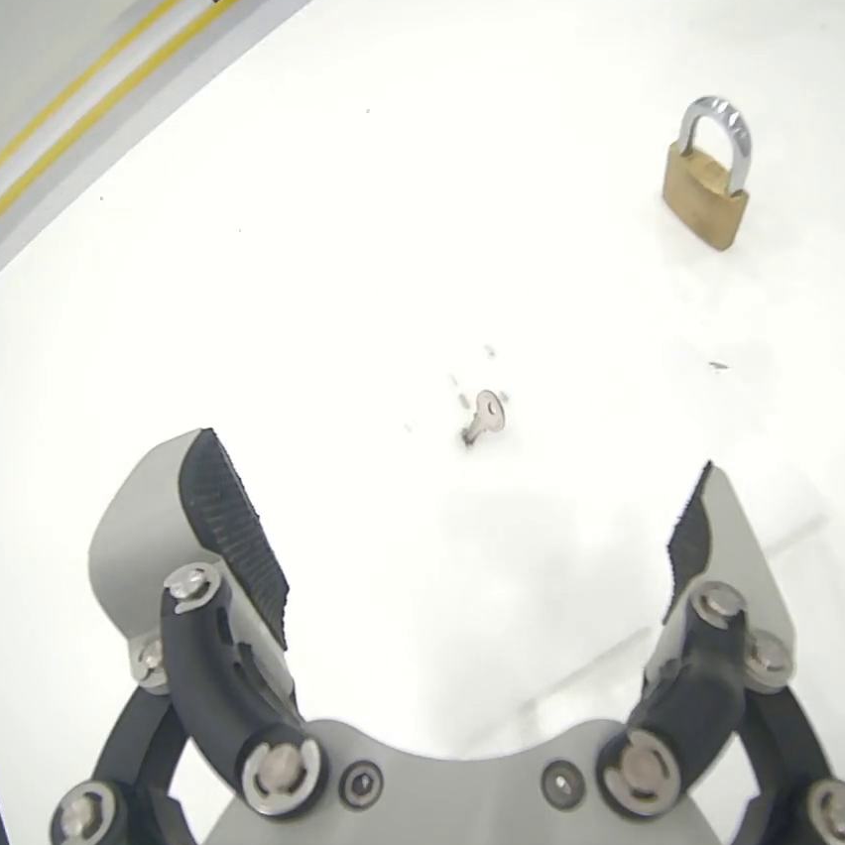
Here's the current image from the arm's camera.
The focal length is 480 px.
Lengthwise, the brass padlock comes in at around 2.3 inches.
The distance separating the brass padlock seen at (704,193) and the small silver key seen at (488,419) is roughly 5.5 inches.
